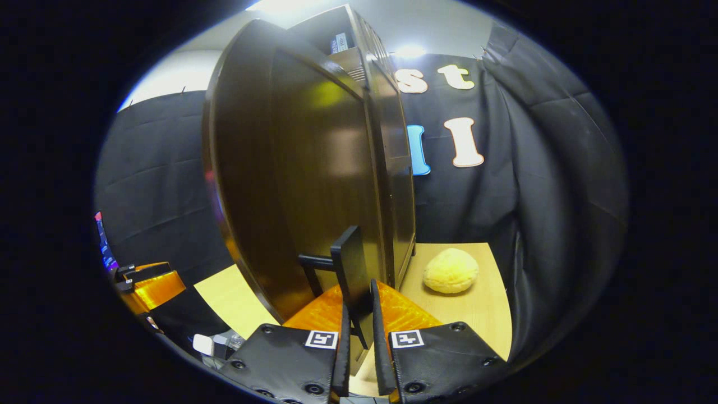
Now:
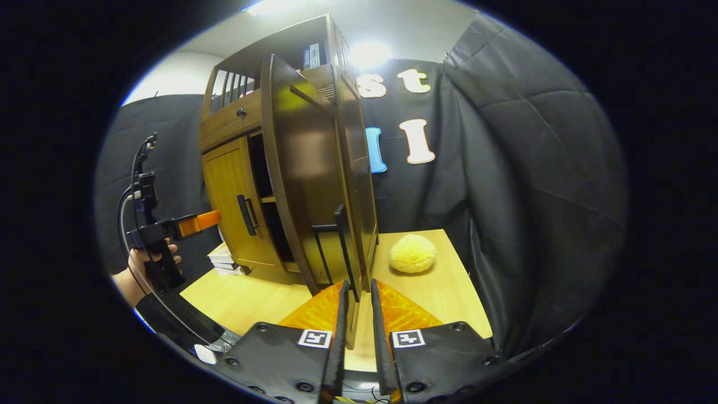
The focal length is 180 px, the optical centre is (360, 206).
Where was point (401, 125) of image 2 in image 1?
[446, 124]
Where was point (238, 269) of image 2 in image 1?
hidden
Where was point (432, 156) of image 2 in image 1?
[480, 159]
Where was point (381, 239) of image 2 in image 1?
[418, 250]
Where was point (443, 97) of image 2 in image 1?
[488, 95]
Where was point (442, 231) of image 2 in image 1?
[486, 245]
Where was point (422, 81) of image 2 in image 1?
[464, 77]
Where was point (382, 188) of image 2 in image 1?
[424, 192]
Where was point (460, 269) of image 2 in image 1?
[499, 290]
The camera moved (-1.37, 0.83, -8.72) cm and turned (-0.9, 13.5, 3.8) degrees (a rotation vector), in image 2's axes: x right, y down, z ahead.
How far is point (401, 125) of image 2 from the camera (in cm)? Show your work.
Same point in image 1: (446, 124)
Lens distortion: too large to triangulate
Depth by eye ≈ 93.6 cm
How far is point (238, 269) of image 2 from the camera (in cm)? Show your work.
Same point in image 1: hidden, so can't triangulate
Depth by eye ≈ 63.2 cm
